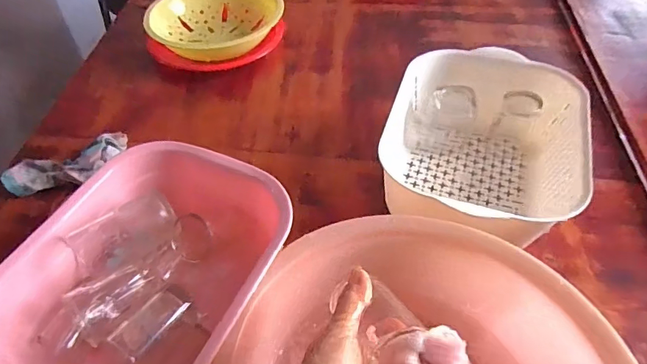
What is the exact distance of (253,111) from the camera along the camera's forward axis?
0.734m

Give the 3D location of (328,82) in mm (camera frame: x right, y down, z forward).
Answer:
(5, -174, 796)

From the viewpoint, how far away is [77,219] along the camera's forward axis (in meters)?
0.453

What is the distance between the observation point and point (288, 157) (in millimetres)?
668

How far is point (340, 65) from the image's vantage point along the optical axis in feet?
2.721

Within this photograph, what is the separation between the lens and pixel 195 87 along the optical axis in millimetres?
766

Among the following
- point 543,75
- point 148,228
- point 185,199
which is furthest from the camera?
point 543,75

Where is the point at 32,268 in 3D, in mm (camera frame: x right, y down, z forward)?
(-301, 89, 414)

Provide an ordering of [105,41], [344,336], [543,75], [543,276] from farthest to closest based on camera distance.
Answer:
1. [105,41]
2. [543,75]
3. [543,276]
4. [344,336]

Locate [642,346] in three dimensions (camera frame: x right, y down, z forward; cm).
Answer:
(32.6, 17.2, 49.4)

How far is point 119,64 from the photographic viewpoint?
87.7cm

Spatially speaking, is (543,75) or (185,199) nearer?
(185,199)

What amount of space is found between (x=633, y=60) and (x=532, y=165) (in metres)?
0.322

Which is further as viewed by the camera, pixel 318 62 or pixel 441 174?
pixel 318 62

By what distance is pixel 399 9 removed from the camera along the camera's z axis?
38.28 inches

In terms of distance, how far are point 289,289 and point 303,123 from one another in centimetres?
36.1

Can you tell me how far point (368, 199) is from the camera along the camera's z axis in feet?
1.984

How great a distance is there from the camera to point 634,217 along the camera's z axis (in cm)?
60.9

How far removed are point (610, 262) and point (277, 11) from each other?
0.656 metres

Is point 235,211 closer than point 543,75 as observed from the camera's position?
Yes

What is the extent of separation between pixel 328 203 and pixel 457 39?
0.472 m

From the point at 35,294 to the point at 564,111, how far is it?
2.230 feet

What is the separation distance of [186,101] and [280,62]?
195mm
